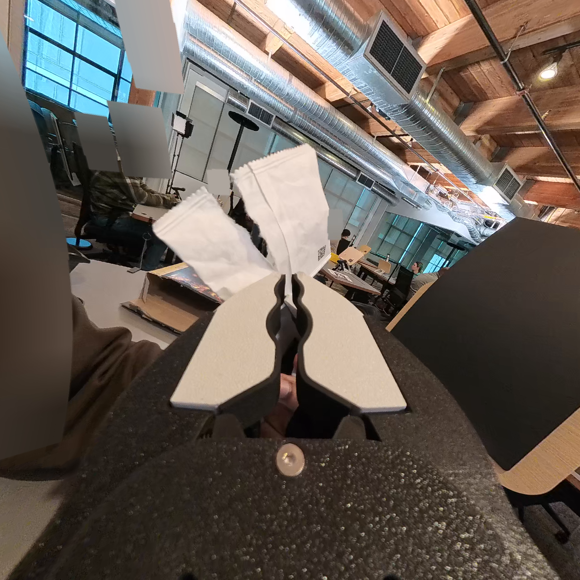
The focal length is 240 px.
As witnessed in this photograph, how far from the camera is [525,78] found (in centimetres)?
266.8

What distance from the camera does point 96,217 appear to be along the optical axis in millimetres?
1898

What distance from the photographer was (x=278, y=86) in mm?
4064

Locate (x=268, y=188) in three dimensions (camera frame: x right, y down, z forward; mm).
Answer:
(-13, -60, 144)

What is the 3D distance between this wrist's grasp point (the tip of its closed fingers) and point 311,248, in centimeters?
4.4

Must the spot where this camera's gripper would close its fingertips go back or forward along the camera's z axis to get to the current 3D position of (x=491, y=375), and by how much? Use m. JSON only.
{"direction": "forward", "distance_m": 0.271}

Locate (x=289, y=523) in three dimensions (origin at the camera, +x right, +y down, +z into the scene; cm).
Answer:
(0.0, 4.0, 4.2)

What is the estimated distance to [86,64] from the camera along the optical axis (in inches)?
193.88

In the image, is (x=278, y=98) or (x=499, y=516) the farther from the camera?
(x=278, y=98)

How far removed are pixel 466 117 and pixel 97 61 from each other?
22.922 feet

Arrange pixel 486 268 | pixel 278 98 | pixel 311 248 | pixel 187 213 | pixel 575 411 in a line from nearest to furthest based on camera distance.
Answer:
1. pixel 187 213
2. pixel 311 248
3. pixel 575 411
4. pixel 486 268
5. pixel 278 98

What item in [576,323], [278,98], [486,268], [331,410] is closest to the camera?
[331,410]

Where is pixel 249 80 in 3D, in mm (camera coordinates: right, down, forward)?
(-747, -3822, 4440)

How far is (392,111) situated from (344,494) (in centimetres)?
361.6

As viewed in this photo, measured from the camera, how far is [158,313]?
62.2 centimetres

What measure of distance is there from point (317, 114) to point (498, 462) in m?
5.390

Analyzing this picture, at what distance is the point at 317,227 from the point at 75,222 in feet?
12.511

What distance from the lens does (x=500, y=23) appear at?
2.037 metres

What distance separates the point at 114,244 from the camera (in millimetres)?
2010

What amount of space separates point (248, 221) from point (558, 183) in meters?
5.501

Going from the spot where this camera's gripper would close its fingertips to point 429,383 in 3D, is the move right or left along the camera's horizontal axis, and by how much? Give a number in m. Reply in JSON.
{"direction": "right", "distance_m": 0.041}

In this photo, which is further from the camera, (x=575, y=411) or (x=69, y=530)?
(x=575, y=411)

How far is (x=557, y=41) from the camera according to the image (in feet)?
7.188

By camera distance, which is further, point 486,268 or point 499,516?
point 486,268

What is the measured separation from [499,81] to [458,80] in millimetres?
462

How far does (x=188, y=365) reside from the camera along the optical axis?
74 millimetres

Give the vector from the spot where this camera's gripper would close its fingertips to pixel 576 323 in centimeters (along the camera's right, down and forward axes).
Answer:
(44.9, 6.1, 23.7)
